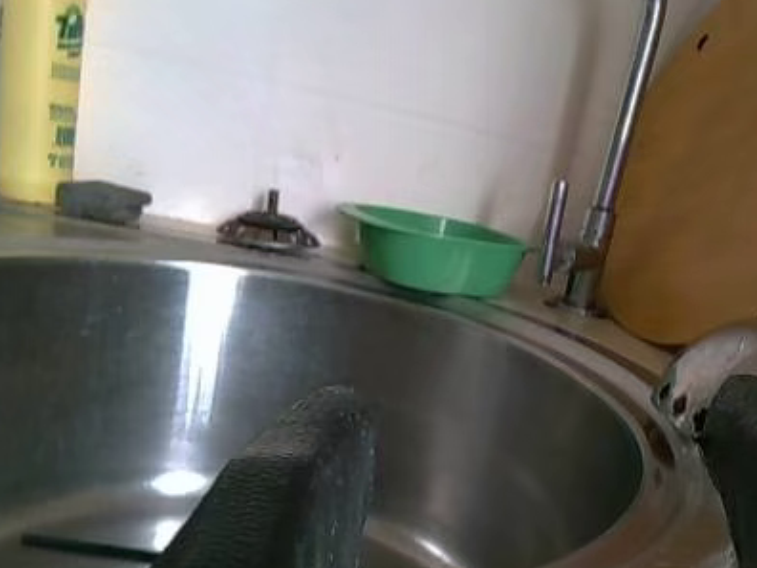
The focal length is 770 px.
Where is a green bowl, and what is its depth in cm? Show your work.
Location: (413, 251)
Edges: (359, 238), (515, 271)
Span in the image = sqrt((515 - 359)**2 + (271 - 238)**2) = 159 px
Physical span ~ 11.2 cm
Distance = focal length * physical span / span in the image = 770 * 11.2 / 159 = 54.2 cm
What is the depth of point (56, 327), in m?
0.446
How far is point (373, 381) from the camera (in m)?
0.515
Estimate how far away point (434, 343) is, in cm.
50.6
